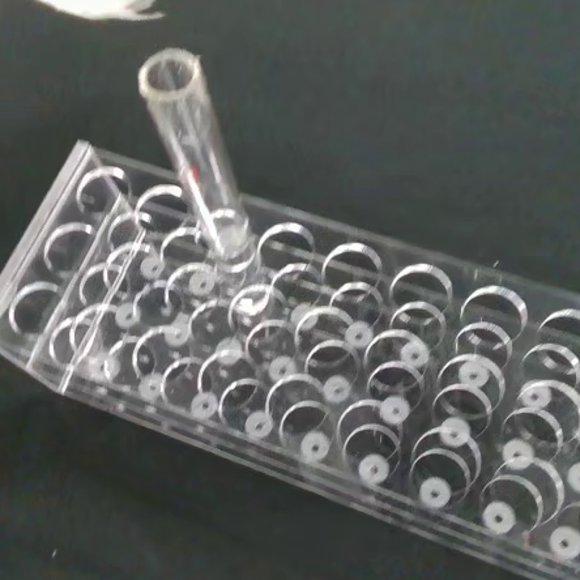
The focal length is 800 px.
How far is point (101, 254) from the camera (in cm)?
32.0
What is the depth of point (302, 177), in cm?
36.3
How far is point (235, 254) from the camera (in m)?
0.288
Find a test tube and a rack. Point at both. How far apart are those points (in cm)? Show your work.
Test tube: at (191, 144), depth ~ 22.4 cm
Rack: at (392, 405), depth ~ 31.2 cm
Difference across the image ~ 11.0 cm
Depth difference = 31.2 - 22.4 = 8.8 cm
Total distance = sqrt(difference across the image**2 + depth difference**2) = sqrt(11.0**2 + 8.8**2) = 14.1 cm
